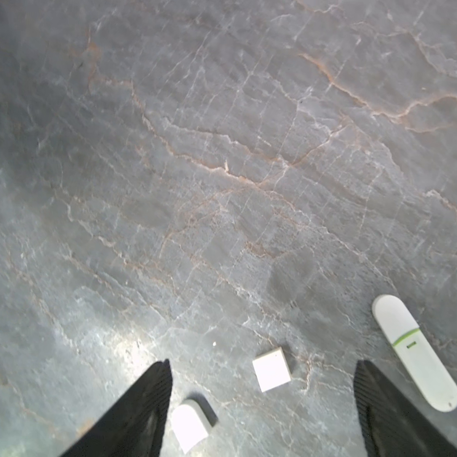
The square white cap near column 271, row 369 less wide than 3cm?
=> Yes
Tell me how far it is between the square white cap near column 271, row 369 and the rounded white cap near column 189, row 427. Give it in cm.
=> 5.6
